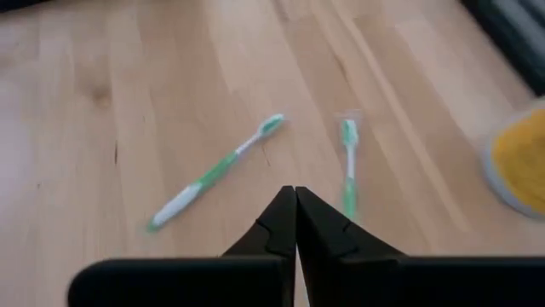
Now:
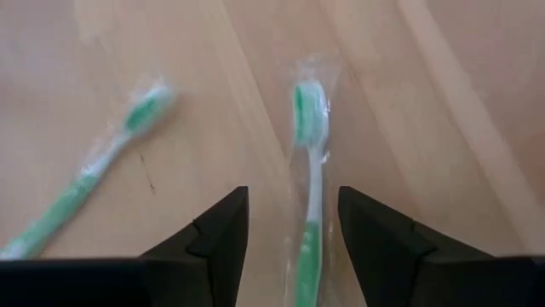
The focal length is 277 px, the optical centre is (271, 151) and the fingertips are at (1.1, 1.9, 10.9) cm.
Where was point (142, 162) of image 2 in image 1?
[263, 151]
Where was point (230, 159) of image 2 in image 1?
[310, 152]
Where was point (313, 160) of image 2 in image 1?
[350, 150]
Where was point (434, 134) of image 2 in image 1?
[402, 149]
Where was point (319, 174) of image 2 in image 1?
[352, 156]
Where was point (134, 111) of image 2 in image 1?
[267, 123]
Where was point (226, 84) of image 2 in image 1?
[309, 117]
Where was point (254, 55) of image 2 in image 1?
[322, 105]
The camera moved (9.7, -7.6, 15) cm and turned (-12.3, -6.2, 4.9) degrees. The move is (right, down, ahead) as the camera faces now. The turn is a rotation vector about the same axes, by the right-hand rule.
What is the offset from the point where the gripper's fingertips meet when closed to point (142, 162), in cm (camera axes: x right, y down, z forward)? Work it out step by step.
Match in image 1: (263, 151)
Lens distortion: small
Corrected for the turn = (263, 151) rotated by (12.3, 6.2, -4.9) degrees = (291, 90)
Shift in x = 291 - 142 = 149 px
Pixels from centre = 291 - 271 = 20 px
Depth = (focal length × move right - pixels from centre × move ahead) / shift = (277 × 9.7 - 20 × 15) / 149 = (2686.9 - 300) / 149 = 2386.9 / 149 = 16.0 cm
Right of the camera = (x - centre x) × depth / focal length = (142 - 271) × 16.0 / 277 = -7.5 cm
Down from the camera = (y - centre y) × depth / focal length = (162 - 151) × 16.0 / 277 = 0.6 cm
From the fingertips = (right, down, depth) - fingertips = (-7.5, 0.6, 16.0) - (1.1, 1.9, 10.9) = (-8.6, -1.3, 5.1) cm
Would closing now pinch that exact spot? no
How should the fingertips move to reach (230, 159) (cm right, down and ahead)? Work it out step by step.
Match in image 1: (310, 152)
Lens distortion: small
Corrected for the turn = (310, 152) rotated by (12.3, 6.2, -4.9) degrees = (340, 86)
Shift in x = 340 - 230 = 110 px
Pixels from centre = 340 - 271 = 69 px
Depth = (focal length × move right - pixels from centre × move ahead) / shift = (277 × 9.7 - 69 × 15) / 110 = (2686.9 - 1035) / 110 = 1651.9 / 110 = 15.0 cm
Right of the camera = (x - centre x) × depth / focal length = (230 - 271) × 15.0 / 277 = -2.2 cm
Down from the camera = (y - centre y) × depth / focal length = (159 - 151) × 15.0 / 277 = 0.4 cm
From the fingertips = (right, down, depth) - fingertips = (-2.2, 0.4, 15.0) - (1.1, 1.9, 10.9) = (-3.3, -1.5, 4.1) cm
Would closing now pinch that exact spot? no
